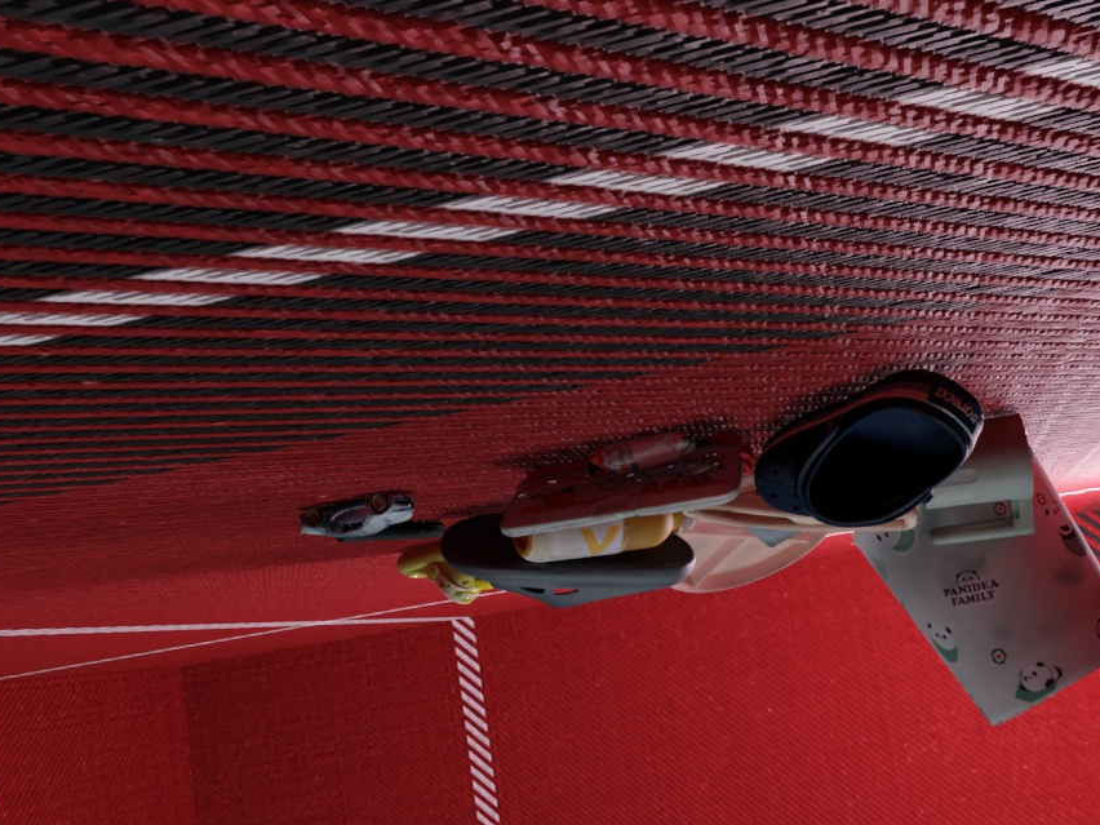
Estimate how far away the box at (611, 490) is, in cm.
100.3
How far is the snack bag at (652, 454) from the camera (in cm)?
95.4
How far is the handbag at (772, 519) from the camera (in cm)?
113.7
